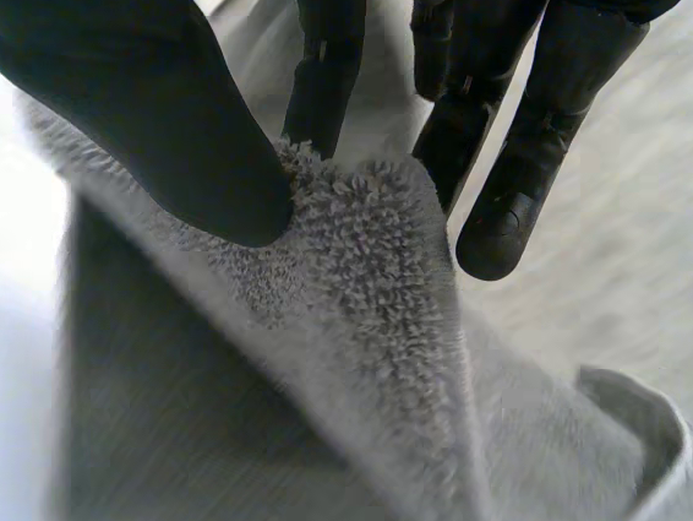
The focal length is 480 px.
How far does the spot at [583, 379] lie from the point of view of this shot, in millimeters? 489 mm
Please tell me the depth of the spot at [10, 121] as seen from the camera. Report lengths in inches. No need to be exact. 29 in
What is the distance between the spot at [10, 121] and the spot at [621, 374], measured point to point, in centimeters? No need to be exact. 89 cm
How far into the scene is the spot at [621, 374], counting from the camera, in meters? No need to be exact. 0.48 m
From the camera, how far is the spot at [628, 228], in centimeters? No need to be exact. 52 cm
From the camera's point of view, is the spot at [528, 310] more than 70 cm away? No
